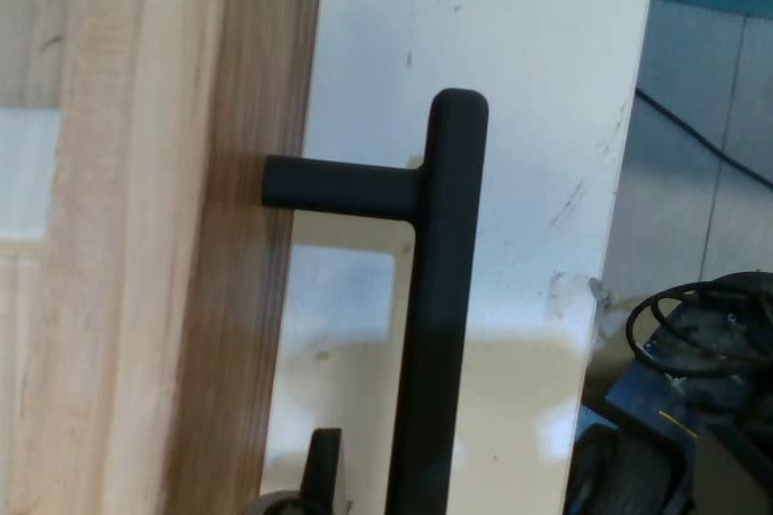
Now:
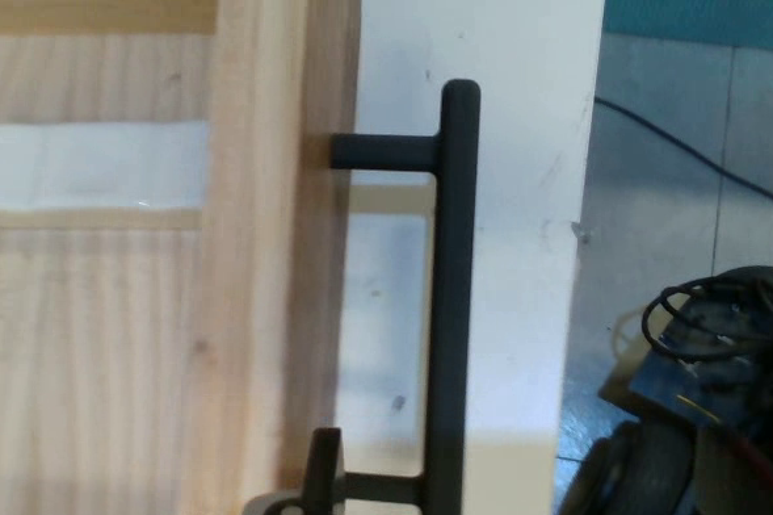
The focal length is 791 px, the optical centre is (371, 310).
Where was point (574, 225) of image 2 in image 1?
[593, 282]
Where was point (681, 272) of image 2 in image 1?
[666, 263]
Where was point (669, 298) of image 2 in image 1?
[659, 303]
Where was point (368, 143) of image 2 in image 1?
[320, 176]
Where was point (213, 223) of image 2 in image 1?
[56, 318]
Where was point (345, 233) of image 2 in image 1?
[286, 274]
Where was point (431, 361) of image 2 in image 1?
[393, 512]
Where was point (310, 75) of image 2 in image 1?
[228, 79]
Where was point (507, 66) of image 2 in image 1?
[517, 55]
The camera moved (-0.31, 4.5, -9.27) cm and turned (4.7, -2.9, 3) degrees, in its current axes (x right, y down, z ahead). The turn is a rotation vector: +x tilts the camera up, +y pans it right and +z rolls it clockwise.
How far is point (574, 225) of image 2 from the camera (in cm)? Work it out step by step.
Match in image 1: (593, 282)
Lens distortion: small
Without the rotation = (593, 282) rotated by (-4.7, 2.9, -3) degrees = (637, 334)
Parallax in y = 334 − 225 = 109 px
Pixels from centre = 334 − 310 = 24 px
Depth = (focal length × move down − pixels from centre × move ahead) ÷ parallax = (791 × 4.5 − 24 × (-9.27)) ÷ 109 = (3559.5 − (-222.48)) ÷ 109 = 3781.98 ÷ 109 = 34.7 cm
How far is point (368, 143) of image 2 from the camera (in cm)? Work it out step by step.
Match in image 1: (320, 176)
Lens distortion: small
Without the rotation = (320, 176) rotated by (-4.7, 2.9, -3) degrees = (355, 244)
Parallax in y = 244 − 143 = 101 px
Pixels from centre = 244 − 310 = -66 px
Depth = (focal length × move down − pixels from centre × move ahead) ÷ parallax = (791 × 4.5 − (-66) × (-9.27)) ÷ 101 = (3559.5 − 611.82) ÷ 101 = 2947.68 ÷ 101 = 29.2 cm
